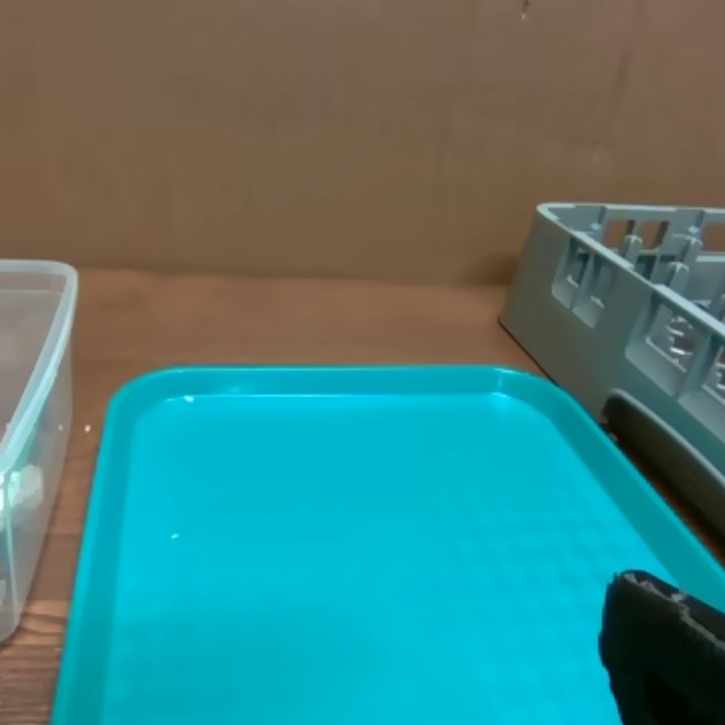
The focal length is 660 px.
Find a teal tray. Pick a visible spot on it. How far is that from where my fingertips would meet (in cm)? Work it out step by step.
Where the fingertips would meet: pixel (288, 596), depth ≈ 9.5 cm
Teal tray: pixel (369, 524), depth ≈ 34.2 cm
Forward = object depth − fingertip depth = 34.2 − 9.5 = 24.7 cm
Right of the fingertips ≈ 4.0 cm
Down from the fingertips ≈ 5.0 cm
Distance = √(forward² + right² + down²) = √(24.7² + 4.0² + 5.0²) = 25.5 cm
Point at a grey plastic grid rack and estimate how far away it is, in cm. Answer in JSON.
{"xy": [661, 323], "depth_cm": 39.3}
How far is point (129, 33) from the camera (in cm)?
51.1
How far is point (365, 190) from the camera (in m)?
0.588
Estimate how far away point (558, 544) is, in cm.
33.8
